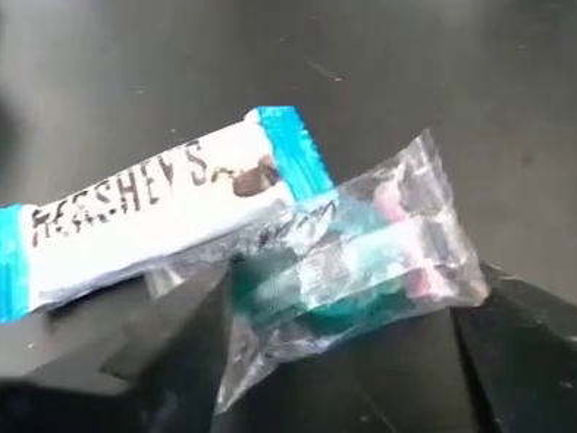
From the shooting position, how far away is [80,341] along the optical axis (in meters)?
0.120

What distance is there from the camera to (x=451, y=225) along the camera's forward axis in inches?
3.92

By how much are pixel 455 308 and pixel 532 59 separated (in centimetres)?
6.8

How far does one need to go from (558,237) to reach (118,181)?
0.107m

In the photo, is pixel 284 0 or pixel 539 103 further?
pixel 284 0

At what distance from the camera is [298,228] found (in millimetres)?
105

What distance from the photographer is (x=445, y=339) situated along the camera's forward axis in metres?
0.102

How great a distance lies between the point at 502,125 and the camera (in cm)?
11.5

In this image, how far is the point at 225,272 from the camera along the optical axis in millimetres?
97

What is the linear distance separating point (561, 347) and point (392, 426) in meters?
0.042

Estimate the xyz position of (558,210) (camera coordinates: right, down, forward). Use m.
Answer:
(0.061, -0.001, 0.106)

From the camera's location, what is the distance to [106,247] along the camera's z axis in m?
0.117

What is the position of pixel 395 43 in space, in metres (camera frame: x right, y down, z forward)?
(0.030, -0.048, 0.129)

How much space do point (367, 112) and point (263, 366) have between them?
68 mm

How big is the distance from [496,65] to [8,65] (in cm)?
15.2

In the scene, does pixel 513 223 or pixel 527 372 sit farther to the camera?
pixel 513 223

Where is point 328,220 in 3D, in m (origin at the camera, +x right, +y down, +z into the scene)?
(0.009, 0.001, 0.103)

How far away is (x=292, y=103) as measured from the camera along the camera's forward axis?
0.130 m

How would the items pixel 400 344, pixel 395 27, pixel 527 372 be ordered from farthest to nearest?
pixel 395 27 > pixel 400 344 > pixel 527 372

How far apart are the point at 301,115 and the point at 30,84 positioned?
91 millimetres

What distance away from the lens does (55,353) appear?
0.394ft

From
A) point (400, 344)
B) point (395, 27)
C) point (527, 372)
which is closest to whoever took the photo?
point (527, 372)
